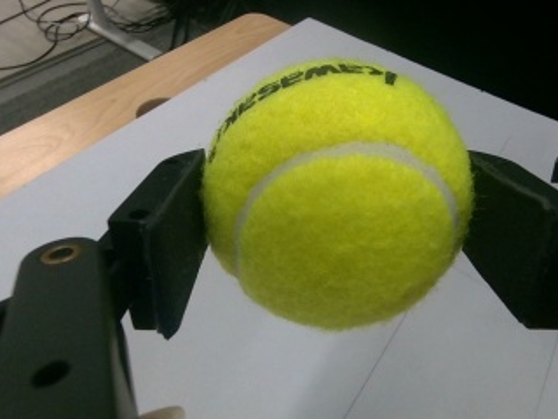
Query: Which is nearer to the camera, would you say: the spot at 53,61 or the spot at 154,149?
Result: The spot at 154,149.
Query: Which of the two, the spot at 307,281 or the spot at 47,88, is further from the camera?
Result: The spot at 47,88.
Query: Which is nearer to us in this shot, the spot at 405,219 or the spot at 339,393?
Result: The spot at 405,219.
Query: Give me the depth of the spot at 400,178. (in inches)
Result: 2.4 in.
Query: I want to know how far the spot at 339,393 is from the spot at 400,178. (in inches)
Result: 7.8 in.
